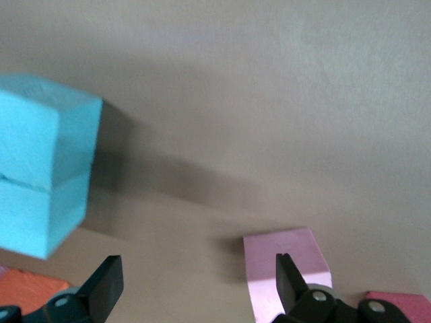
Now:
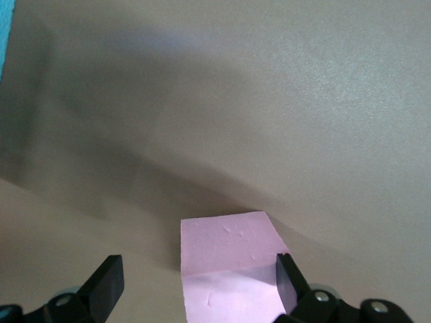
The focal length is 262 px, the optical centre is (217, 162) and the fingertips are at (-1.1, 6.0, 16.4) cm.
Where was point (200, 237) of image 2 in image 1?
[259, 251]
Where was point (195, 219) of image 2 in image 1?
[254, 237]
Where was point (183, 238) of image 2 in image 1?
[246, 253]
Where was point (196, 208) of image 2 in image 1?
[254, 230]
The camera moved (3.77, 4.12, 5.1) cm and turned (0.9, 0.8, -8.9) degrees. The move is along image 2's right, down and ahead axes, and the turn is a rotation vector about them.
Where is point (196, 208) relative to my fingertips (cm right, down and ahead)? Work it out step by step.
Match in image 1: (254, 230)
Lens distortion: small
Corrected for the turn = (254, 230) rotated by (-0.9, -0.8, 8.9) degrees = (239, 239)
Shift in x = 239 - 196 = 43 px
Pixels from centre = 239 - 217 = 22 px
Depth = (focal length * move right - pixels from centre * move ahead) / shift = (262 * 3.77 - 22 * 5.1) / 43 = (987.74 - 112.2) / 43 = 875.54 / 43 = 20.4 cm
Right of the camera = (x - centre x) * depth / focal length = (196 - 217) * 20.4 / 262 = -1.6 cm
Down from the camera = (y - centre y) * depth / focal length = (208 - 162) * 20.4 / 262 = 3.6 cm
Offset = (right, down, depth) - fingertips = (-1.6, 3.6, 20.4) - (-1.1, 6.0, 16.4) = (-0.5, -2.4, 4.0) cm
Between the fingers? no
